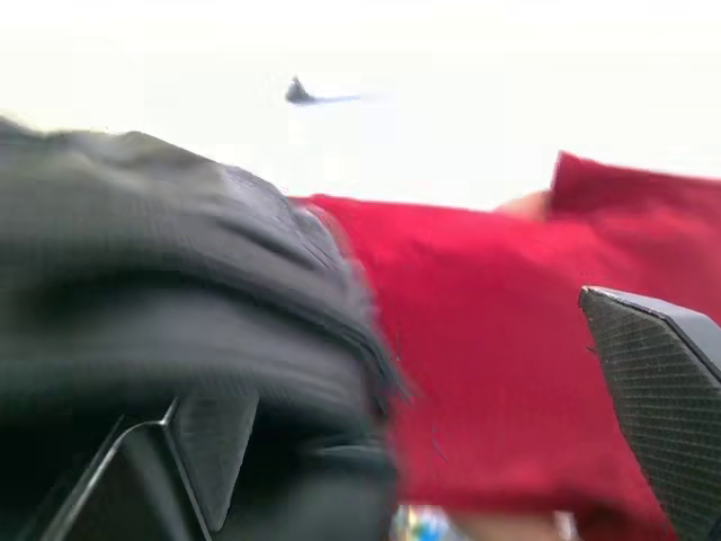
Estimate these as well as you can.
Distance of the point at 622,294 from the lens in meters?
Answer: 0.091 m.
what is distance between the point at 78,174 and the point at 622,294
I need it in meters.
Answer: 0.116 m.
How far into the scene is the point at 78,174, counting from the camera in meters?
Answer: 0.092 m.
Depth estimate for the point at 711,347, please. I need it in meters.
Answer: 0.068 m.
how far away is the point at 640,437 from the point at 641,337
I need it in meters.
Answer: 0.019 m.
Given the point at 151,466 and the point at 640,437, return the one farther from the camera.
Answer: The point at 640,437.
